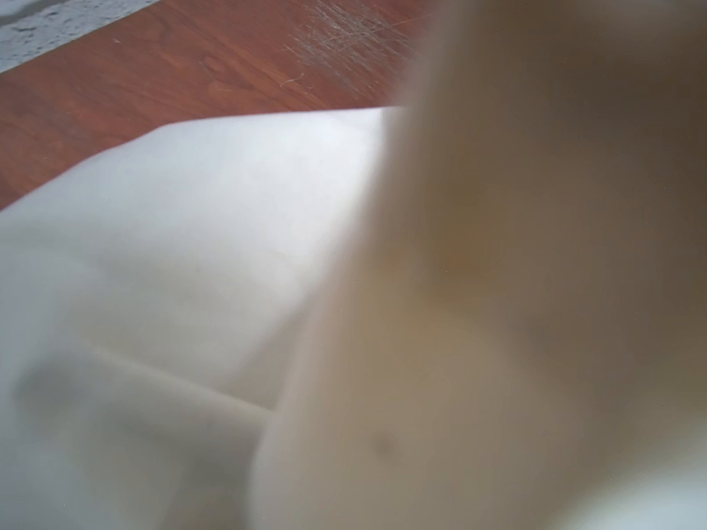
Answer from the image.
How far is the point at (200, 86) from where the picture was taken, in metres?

0.241 m

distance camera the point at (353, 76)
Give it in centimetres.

27.0 cm

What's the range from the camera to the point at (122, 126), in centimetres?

21.4 cm

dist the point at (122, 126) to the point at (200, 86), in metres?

0.068 m

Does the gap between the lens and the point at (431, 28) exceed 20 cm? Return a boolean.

True

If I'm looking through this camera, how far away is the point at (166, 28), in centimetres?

26.5 cm

